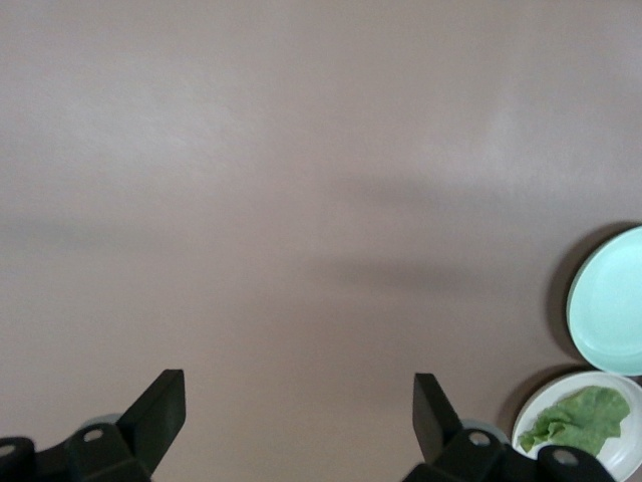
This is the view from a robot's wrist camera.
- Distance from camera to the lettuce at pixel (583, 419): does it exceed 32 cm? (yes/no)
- yes
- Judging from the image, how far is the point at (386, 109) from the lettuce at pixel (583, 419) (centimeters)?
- roughly 48.4 cm
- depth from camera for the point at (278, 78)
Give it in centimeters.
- 41.3 cm from the camera.
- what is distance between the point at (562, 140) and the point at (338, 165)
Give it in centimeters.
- Close to 26.4 cm.
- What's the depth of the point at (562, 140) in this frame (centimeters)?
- 45.0 cm, roughly.
